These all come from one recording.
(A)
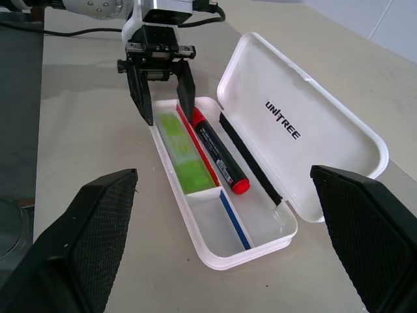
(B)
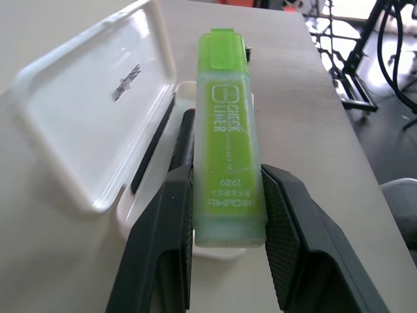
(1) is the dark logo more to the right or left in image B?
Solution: left
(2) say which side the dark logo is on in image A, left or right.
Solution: right
